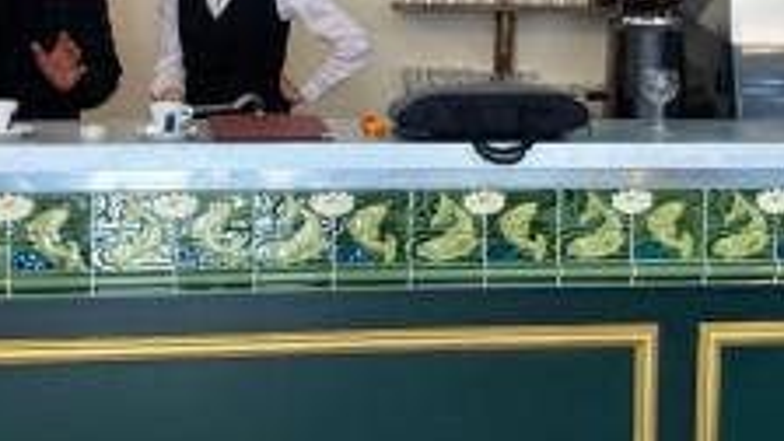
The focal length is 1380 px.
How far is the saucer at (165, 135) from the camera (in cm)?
245.3
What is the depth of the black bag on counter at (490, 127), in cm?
245.9
